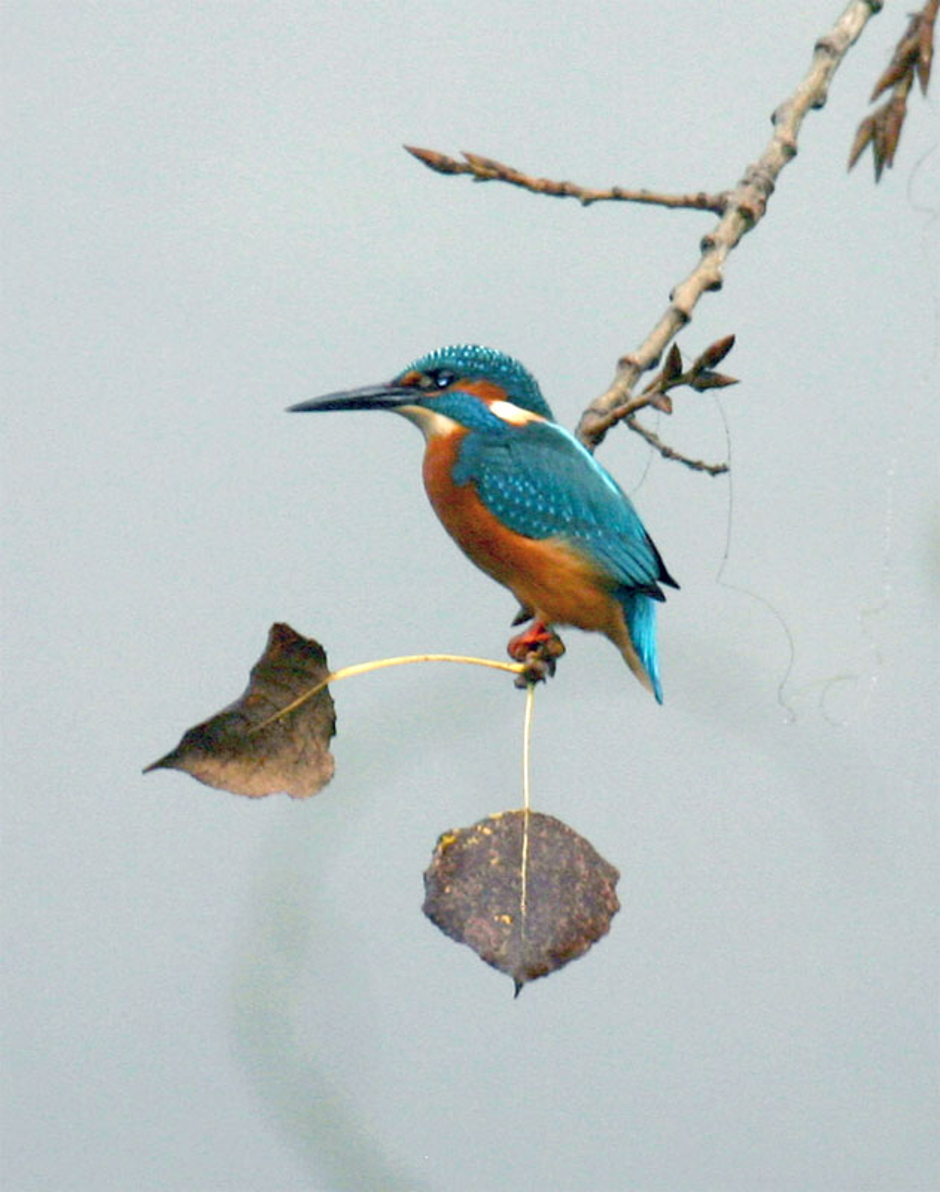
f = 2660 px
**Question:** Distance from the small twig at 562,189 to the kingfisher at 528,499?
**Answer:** 92 mm

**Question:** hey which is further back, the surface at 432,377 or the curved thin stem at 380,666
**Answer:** I'd go with the surface at 432,377.

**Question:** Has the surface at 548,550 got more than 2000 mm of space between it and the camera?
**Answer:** no

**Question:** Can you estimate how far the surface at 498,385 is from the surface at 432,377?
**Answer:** Estimated: 20 mm.

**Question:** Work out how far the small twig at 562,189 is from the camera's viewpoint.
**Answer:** The camera is 788 mm from the small twig at 562,189.

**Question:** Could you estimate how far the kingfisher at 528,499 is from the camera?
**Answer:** The depth is 785 mm.

